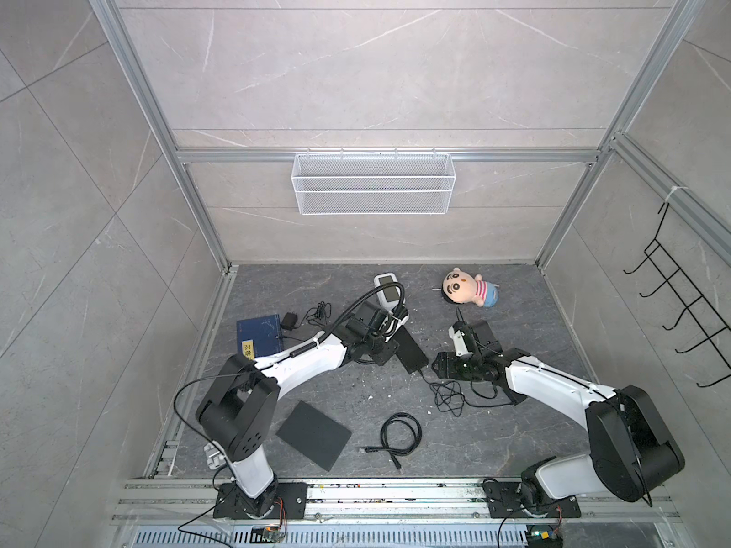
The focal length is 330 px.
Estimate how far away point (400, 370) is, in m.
0.965
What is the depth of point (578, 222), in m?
1.088
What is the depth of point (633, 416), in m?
0.484
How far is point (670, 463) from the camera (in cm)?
44.3
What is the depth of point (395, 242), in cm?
120.9
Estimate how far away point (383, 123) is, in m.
0.889
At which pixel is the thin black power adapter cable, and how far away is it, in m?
(449, 397), 0.900 m
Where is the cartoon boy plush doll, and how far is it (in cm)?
(460, 286), 105.4 cm
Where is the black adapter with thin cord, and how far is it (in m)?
(318, 316), 1.073 m
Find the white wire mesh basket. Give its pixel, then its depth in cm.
(414, 187), 90.4 cm
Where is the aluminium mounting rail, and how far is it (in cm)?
(140, 501), 75.7 cm
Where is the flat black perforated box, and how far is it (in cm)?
(311, 432), 83.3 cm
